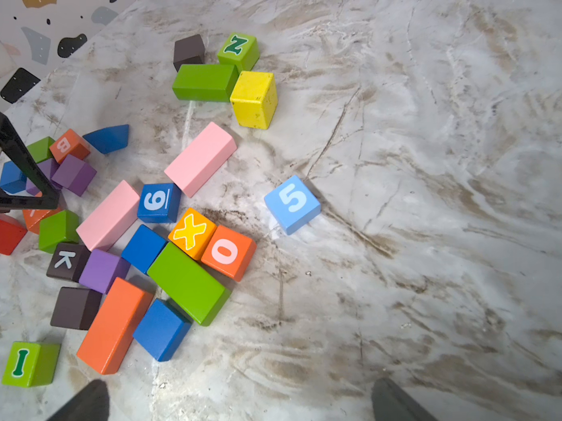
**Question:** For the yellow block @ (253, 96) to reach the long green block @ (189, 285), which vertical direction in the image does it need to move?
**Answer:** down

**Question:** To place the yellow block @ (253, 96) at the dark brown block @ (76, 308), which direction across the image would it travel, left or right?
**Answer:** left

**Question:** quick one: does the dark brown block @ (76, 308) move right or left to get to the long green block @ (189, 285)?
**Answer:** right

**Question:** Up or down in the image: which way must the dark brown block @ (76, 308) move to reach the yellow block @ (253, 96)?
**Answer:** up

